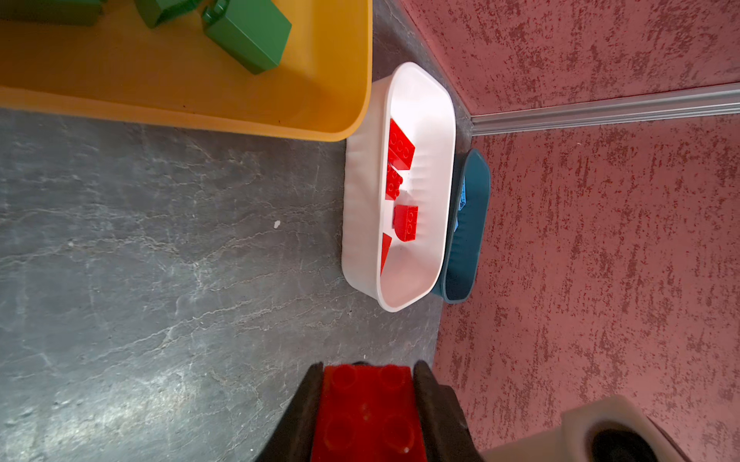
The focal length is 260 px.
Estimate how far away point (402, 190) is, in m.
0.387
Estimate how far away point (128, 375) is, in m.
0.167
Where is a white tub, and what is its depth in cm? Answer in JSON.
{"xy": [409, 98], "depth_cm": 31.7}
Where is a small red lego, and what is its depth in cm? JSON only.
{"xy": [394, 180], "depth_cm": 32.6}
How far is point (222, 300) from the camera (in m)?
0.207
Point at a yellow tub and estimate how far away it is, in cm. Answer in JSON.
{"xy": [116, 69], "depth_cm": 14.3}
